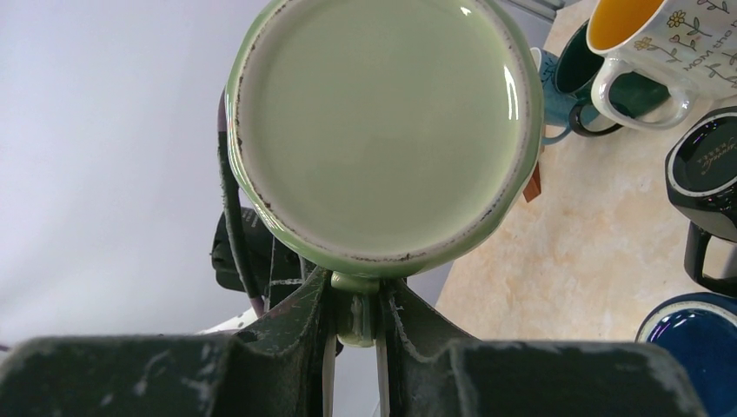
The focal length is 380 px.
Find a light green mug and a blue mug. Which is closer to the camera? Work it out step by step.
Light green mug: pixel (385, 91), depth ≈ 9.1 cm
Blue mug: pixel (689, 325), depth ≈ 20.7 cm
Depths: 9.1 < 20.7
Closer to the camera: light green mug
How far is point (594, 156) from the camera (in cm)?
45.2
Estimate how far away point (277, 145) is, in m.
0.09
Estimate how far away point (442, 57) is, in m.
0.09
